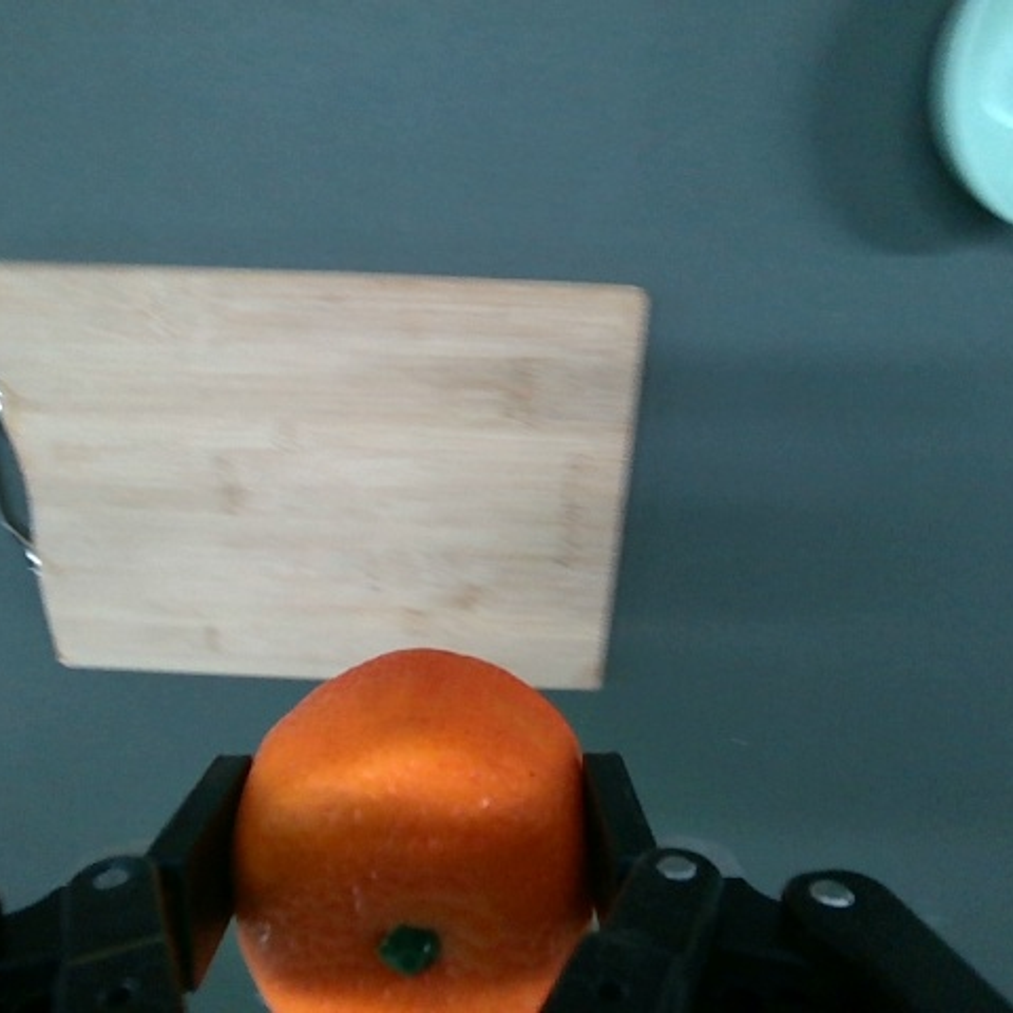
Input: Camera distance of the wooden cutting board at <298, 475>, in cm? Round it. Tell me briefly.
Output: It's about 44 cm away.
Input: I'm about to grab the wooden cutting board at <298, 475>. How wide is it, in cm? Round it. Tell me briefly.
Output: My estimate is 33 cm.
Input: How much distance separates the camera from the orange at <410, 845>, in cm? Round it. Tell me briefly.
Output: Close to 13 cm.
